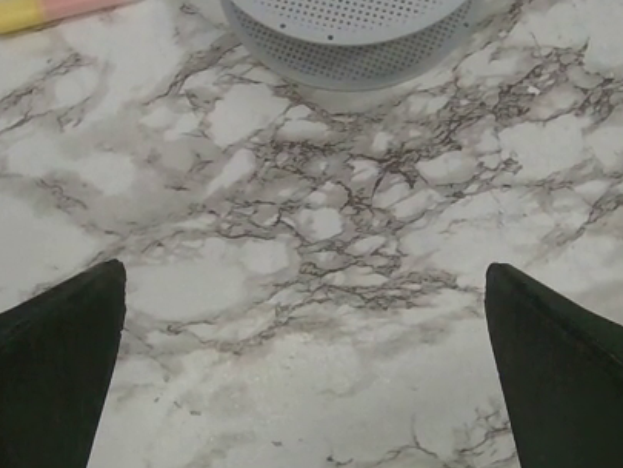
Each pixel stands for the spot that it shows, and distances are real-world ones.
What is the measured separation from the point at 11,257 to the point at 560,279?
1.189 ft

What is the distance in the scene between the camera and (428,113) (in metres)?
0.411

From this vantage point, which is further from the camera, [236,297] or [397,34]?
[236,297]

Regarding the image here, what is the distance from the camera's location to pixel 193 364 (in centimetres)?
38.8

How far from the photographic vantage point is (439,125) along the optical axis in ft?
1.341

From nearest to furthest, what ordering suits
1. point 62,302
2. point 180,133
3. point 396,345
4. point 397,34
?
point 62,302 < point 397,34 < point 396,345 < point 180,133

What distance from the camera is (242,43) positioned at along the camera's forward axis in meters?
0.433

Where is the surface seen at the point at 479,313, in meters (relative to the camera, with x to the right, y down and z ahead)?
(0.106, 0.050, 0.381)

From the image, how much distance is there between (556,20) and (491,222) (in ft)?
0.520

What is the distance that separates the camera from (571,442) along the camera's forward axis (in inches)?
3.83

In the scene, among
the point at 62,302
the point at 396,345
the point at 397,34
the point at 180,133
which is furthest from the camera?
the point at 180,133

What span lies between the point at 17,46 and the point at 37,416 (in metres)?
0.416

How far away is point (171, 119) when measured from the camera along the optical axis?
42.4 centimetres

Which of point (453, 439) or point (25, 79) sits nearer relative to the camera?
point (453, 439)

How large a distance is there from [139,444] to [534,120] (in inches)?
13.06

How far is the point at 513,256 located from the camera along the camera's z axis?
15.22 inches

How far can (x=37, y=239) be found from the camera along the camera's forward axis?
0.413 metres

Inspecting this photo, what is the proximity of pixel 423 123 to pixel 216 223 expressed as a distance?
15.7cm

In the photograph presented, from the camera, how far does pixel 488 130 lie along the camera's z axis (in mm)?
405

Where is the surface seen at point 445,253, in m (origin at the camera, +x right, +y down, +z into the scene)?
(0.087, 0.012, 0.390)

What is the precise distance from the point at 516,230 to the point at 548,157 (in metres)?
0.056

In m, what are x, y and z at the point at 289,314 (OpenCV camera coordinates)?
(-0.014, 0.051, 0.390)

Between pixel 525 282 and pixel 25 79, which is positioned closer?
pixel 525 282
